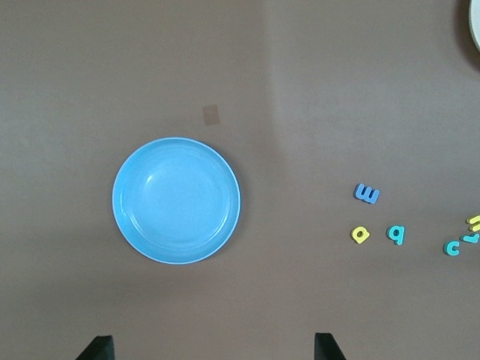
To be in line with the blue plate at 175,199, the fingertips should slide 8.9cm to the left.
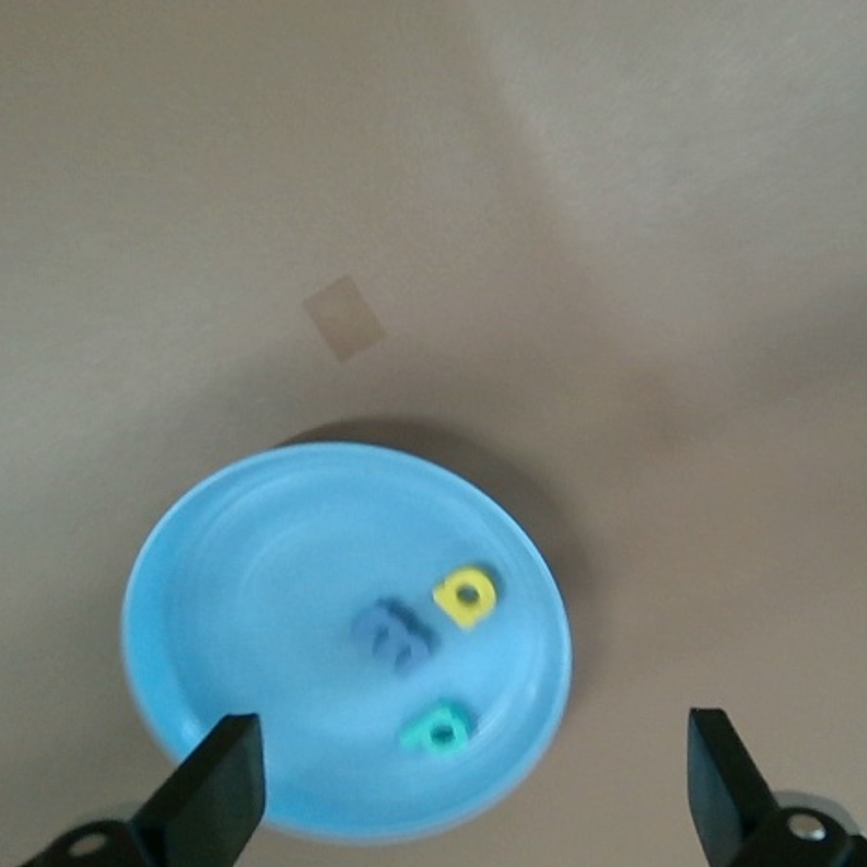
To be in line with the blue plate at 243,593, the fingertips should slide 12.0cm to the left.
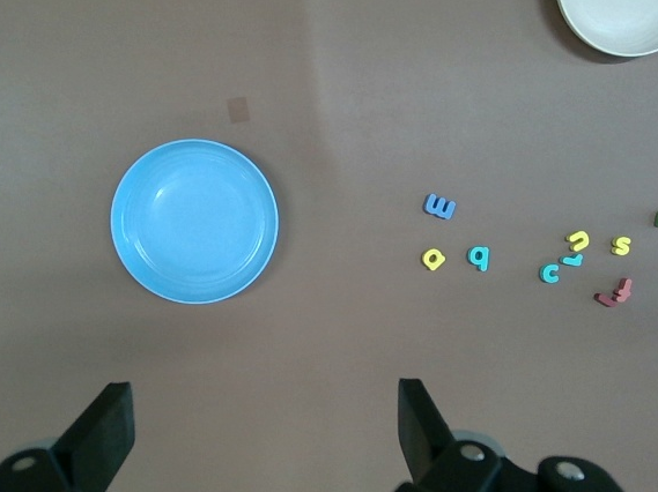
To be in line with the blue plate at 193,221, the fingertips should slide 11.7cm to the left.
